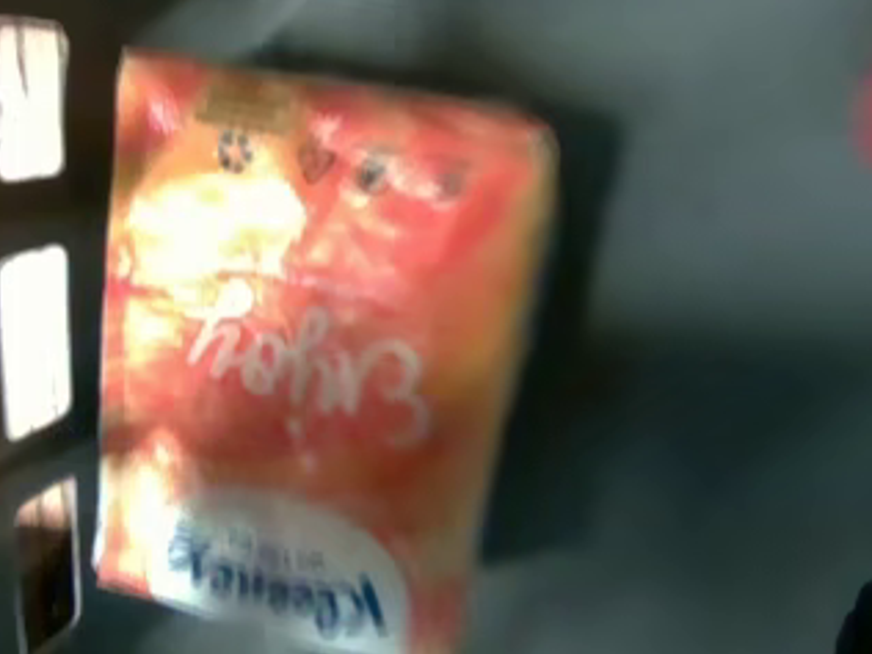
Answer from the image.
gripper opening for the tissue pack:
5.1 cm
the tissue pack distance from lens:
10.5 cm
